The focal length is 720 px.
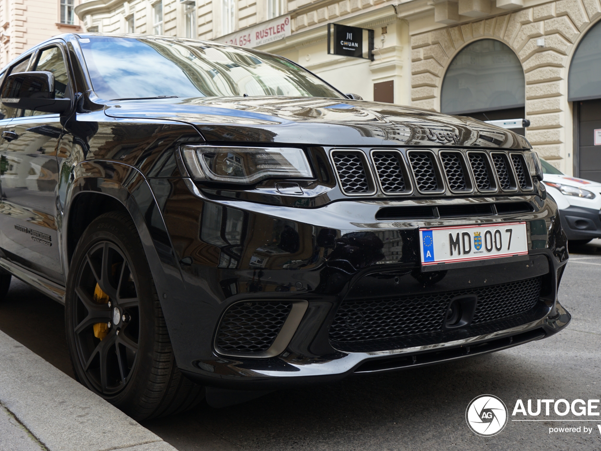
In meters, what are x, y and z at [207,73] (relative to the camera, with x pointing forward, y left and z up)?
(3.56, 0.46, 0.75)

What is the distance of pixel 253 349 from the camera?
7.60 ft

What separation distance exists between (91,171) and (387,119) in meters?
1.16

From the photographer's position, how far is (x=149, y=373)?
2449 millimetres

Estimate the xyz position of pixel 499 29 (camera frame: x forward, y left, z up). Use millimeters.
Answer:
(15426, -4192, 4123)

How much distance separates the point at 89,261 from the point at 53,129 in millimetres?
844

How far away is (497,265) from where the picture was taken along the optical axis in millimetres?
2622

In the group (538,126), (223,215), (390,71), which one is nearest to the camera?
(223,215)

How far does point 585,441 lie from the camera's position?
8.53 ft

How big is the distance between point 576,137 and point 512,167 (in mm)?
12575

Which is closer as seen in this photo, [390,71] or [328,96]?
[328,96]

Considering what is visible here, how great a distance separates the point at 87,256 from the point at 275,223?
3.26 ft

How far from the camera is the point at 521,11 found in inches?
589

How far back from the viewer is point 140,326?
248 cm

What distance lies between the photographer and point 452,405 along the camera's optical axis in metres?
2.95

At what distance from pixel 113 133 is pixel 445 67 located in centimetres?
1505

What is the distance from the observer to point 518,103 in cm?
1532

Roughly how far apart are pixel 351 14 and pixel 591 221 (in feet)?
35.6

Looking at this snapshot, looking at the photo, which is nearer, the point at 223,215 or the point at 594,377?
the point at 223,215

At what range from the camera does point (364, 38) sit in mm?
18233

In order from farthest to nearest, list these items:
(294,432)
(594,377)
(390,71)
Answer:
(390,71) → (594,377) → (294,432)

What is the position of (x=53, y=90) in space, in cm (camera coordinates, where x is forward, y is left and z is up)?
(326, 113, 62)

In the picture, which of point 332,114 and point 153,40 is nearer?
point 332,114
